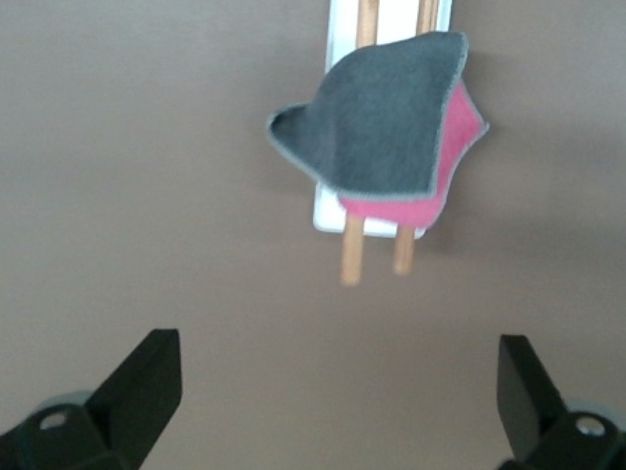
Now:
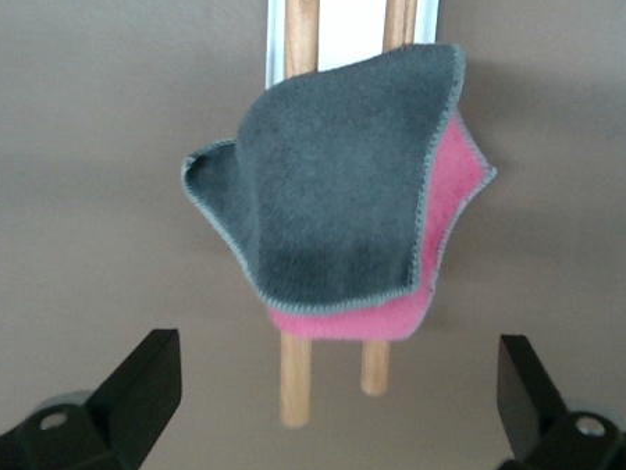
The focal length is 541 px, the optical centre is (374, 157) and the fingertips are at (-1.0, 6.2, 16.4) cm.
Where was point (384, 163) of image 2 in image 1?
[416, 105]
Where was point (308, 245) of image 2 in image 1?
[368, 154]
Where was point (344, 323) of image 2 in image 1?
[387, 209]
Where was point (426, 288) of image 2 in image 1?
[439, 199]
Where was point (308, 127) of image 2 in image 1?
[371, 78]
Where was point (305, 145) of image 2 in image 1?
[369, 89]
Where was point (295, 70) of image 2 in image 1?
[364, 43]
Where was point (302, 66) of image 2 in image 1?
[368, 41]
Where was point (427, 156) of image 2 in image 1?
[443, 105]
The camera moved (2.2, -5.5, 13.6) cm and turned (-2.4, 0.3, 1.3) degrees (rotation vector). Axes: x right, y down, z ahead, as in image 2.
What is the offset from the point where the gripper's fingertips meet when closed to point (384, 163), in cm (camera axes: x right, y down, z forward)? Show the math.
In image 1: (416, 105)
Lens distortion: small
With the camera's turn undone = (416, 105) rotated by (2.4, -0.3, -1.3) degrees = (412, 81)
Shift in y = 81 - 163 = -82 px
Pixels from centre = 81 - 157 = -76 px
Depth = (focal length × move down - pixels from centre × move ahead) / shift = (541 × (-5.5) - (-76) × 13.6) / (-82) = (-2975.5 - (-1033.6)) / (-82) = -1941.9 / (-82) = 23.7 cm
Right of the camera = (x - centre x) × depth / focal length = (384 - 374) × 23.7 / 541 = 0.4 cm
Down from the camera = (y - centre y) × depth / focal length = (163 - 157) × 23.7 / 541 = 0.3 cm
From the fingertips = (right, down, depth) - fingertips = (0.4, 0.3, 23.7) - (-1.0, 6.2, 16.4) = (1.4, -5.9, 7.3) cm
Between the fingers? no
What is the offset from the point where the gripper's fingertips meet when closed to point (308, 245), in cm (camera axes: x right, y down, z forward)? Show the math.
In image 1: (368, 154)
Lens distortion: small
With the camera's turn undone = (368, 154) rotated by (2.4, -0.3, -1.3) degrees = (365, 131)
Shift in y = 131 - 245 = -114 px
Pixels from centre = 131 - 157 = -26 px
Depth = (focal length × move down - pixels from centre × move ahead) / shift = (541 × (-5.5) - (-26) × 13.6) / (-114) = (-2975.5 - (-353.6)) / (-114) = -2621.9 / (-114) = 23.0 cm
Right of the camera = (x - centre x) × depth / focal length = (308 - 374) × 23.0 / 541 = -2.8 cm
Down from the camera = (y - centre y) × depth / focal length = (245 - 157) × 23.0 / 541 = 3.7 cm
From the fingertips = (right, down, depth) - fingertips = (-2.8, 3.7, 23.0) - (-1.0, 6.2, 16.4) = (-1.8, -2.5, 6.6) cm
Between the fingers? no
